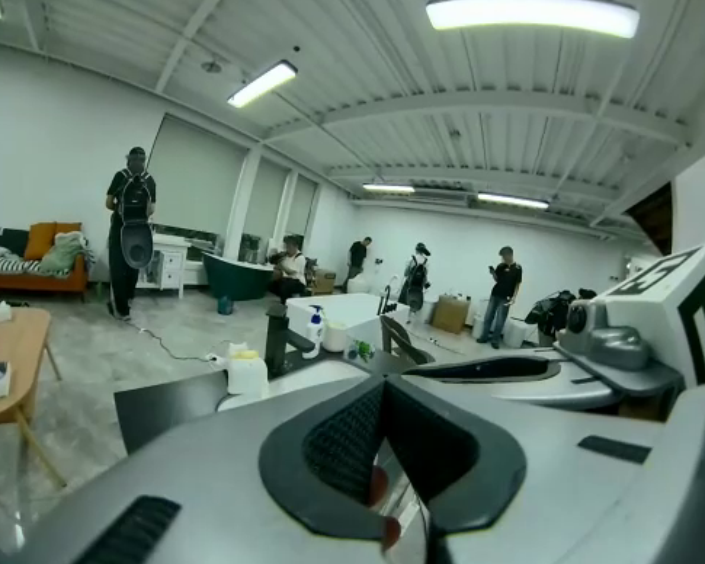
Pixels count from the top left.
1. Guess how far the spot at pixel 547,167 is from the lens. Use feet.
6.9
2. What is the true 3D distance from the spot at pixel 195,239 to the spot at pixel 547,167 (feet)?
17.9
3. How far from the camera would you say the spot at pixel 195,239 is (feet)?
10.8
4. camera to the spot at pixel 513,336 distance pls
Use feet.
10.6
